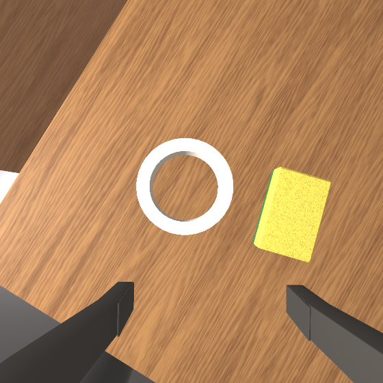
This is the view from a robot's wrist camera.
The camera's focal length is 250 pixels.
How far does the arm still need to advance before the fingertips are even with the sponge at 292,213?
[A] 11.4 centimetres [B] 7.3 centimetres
A
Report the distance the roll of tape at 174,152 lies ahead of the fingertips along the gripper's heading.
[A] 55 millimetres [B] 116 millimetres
B
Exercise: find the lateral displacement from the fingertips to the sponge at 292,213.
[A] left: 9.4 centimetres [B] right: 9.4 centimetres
B
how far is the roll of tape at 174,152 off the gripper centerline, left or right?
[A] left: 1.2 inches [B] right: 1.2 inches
A
